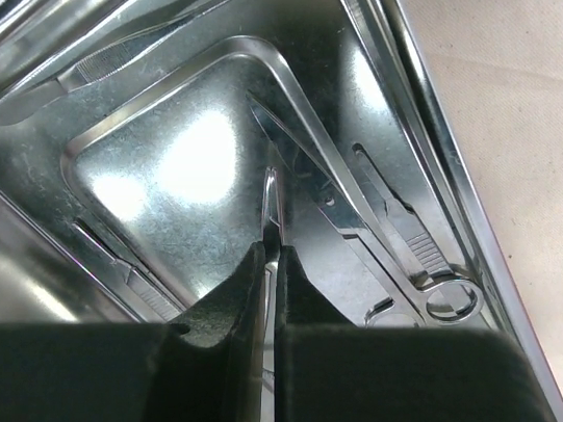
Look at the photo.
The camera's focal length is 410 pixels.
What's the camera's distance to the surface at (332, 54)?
The camera is separated from the surface at (332, 54) by 12.4 centimeters.
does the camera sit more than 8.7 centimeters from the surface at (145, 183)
Yes
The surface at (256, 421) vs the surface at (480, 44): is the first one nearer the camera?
Yes
